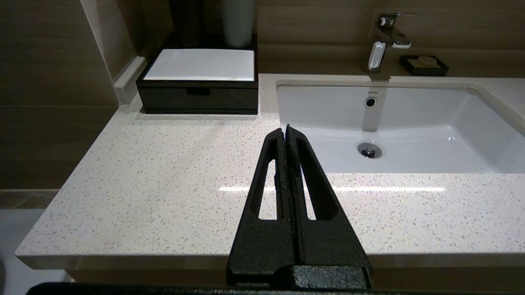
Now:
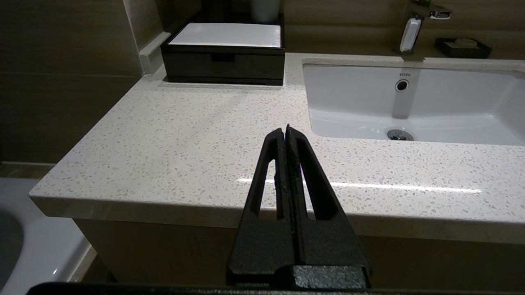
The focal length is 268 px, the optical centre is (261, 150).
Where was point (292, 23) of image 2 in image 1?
[265, 42]
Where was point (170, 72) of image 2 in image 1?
[147, 105]
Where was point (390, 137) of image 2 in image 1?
[360, 152]
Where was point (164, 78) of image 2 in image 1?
[141, 109]
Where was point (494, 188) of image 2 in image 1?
[442, 219]
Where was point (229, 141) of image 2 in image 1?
[208, 181]
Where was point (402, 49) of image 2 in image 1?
[369, 69]
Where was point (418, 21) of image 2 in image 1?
[383, 44]
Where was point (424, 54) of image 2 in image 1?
[390, 72]
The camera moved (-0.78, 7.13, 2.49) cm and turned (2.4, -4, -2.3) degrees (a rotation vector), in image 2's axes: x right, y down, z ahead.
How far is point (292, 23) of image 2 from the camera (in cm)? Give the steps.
Same point in image 1: (265, 42)
Lens distortion: small
With the camera's turn undone = (265, 42) rotated by (-2.4, 4, 2.3) degrees = (288, 55)
Parallax in y = 55 - 23 = 32 px
Pixels from centre = 55 - 150 = -95 px
Depth = (focal length * move down - pixels from centre * move ahead) / parallax = (268 * 7.13 - (-95) * 2.49) / 32 = (1910.84 - (-236.55)) / 32 = 2147.39 / 32 = 67.1 cm
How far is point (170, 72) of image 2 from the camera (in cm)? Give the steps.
Same point in image 1: (147, 105)
Lens distortion: small
With the camera's turn undone = (147, 105) rotated by (-2.4, 4, 2.3) degrees = (171, 113)
Parallax in y = 113 - 72 = 41 px
Pixels from centre = 113 - 150 = -37 px
Depth = (focal length * move down - pixels from centre * move ahead) / parallax = (268 * 7.13 - (-37) * 2.49) / 41 = (1910.84 - (-92.13)) / 41 = 2002.97 / 41 = 48.9 cm
